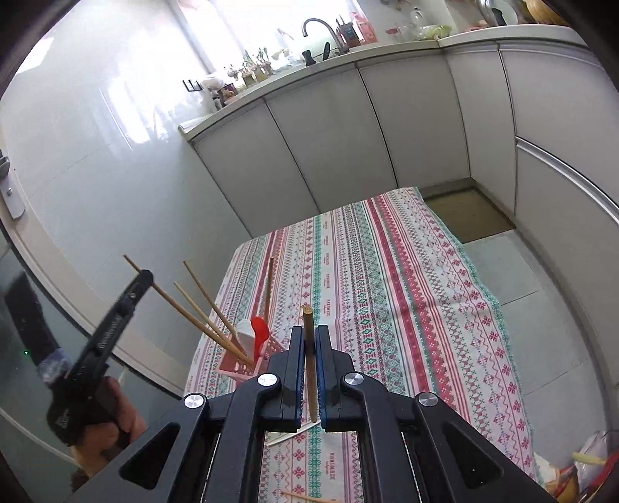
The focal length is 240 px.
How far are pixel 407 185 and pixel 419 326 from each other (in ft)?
2.935

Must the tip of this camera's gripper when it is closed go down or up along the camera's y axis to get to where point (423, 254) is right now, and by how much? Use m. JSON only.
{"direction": "up", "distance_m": 0.072}

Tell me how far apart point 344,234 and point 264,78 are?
1.298 m

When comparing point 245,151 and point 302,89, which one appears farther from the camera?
point 245,151

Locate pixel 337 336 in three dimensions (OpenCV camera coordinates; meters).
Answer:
(0.045, 0.108, 0.392)

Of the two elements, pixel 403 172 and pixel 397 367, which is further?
pixel 403 172

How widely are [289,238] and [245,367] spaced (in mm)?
421

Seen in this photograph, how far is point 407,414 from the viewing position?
63 millimetres

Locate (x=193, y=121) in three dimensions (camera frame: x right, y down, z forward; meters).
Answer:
(-0.588, -0.754, 0.912)

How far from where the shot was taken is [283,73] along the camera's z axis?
1083 mm

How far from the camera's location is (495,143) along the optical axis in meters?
0.597

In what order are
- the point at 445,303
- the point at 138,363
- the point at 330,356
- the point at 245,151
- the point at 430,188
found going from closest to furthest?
1. the point at 330,356
2. the point at 445,303
3. the point at 138,363
4. the point at 245,151
5. the point at 430,188

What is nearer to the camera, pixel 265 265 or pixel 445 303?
pixel 445 303

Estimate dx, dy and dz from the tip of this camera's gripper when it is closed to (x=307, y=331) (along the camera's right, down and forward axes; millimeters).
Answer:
(-3, -7, -12)

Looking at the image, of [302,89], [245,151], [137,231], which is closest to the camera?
[137,231]

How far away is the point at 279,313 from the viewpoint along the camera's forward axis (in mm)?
492

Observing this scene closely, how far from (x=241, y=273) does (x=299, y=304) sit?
0.830ft

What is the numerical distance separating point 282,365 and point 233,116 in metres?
1.071

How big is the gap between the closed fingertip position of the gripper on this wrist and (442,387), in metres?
0.250

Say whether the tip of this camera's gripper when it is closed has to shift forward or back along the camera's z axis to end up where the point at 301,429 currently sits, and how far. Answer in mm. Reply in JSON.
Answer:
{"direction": "forward", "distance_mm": 166}

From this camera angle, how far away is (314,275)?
53.2cm

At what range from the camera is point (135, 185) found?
591mm

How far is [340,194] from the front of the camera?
107.8 centimetres

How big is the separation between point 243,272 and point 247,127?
2.179ft

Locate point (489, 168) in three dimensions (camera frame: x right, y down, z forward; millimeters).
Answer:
(752, -437, 722)

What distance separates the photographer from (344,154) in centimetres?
94.6

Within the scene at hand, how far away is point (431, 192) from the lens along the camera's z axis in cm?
103.3
